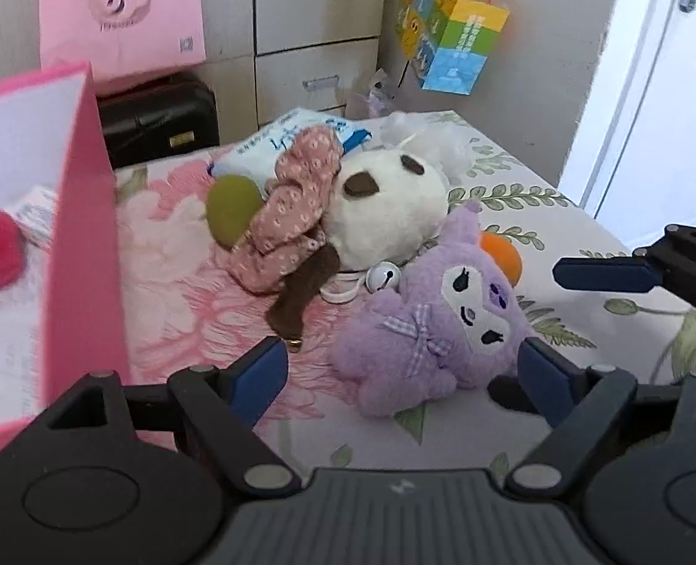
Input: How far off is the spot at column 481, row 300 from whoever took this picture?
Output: 0.221m from the camera.
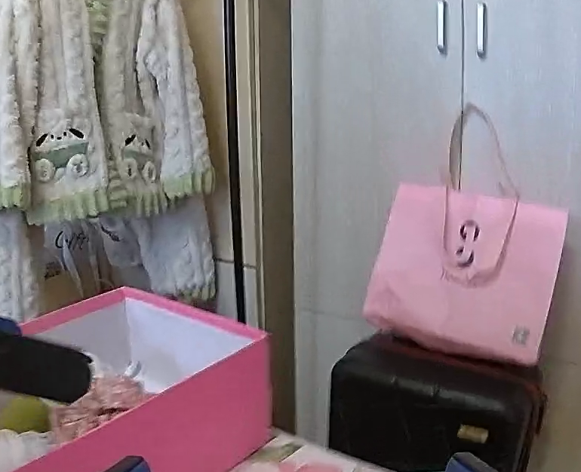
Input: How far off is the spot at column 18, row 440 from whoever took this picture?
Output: 0.394m from the camera.
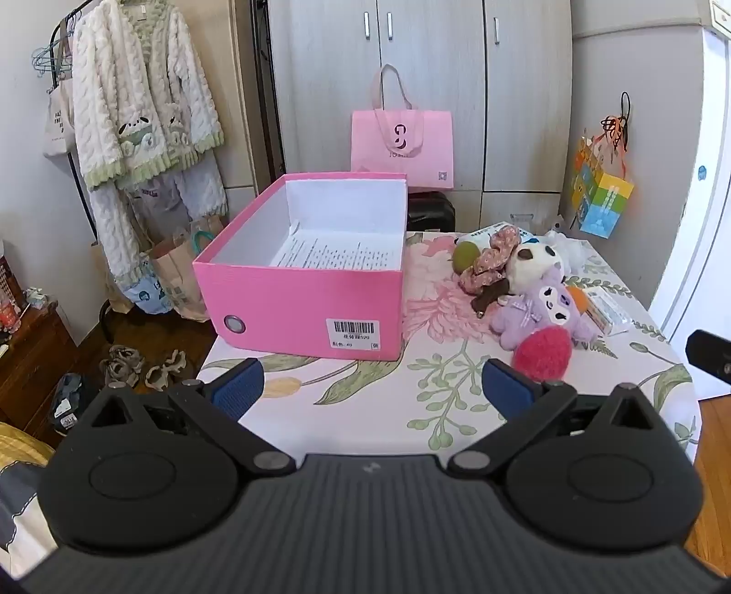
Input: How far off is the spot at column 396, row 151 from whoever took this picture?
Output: 0.980m from the camera.
